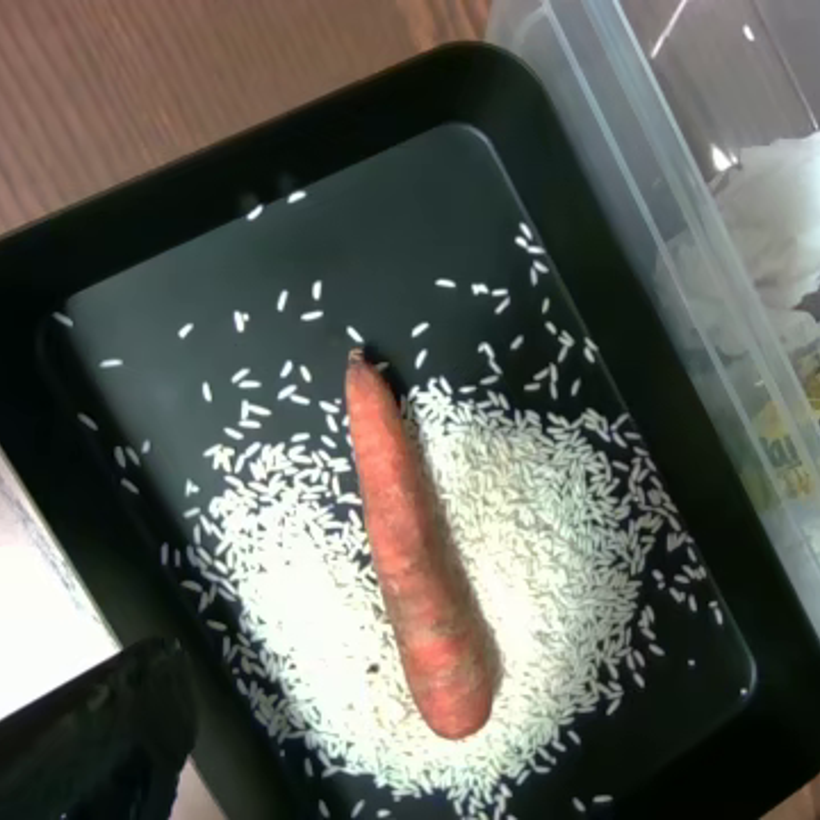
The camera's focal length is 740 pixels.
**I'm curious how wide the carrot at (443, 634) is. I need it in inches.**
That'd be about 1.0 inches.

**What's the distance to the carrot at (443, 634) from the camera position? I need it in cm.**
I'd estimate 24.0 centimetres.

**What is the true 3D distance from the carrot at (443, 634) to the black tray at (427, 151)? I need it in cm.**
Somewhere around 16.8 centimetres.

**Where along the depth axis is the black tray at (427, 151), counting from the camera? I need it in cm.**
Roughly 26.5 centimetres.

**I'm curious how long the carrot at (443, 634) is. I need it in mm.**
Somewhere around 129 millimetres.

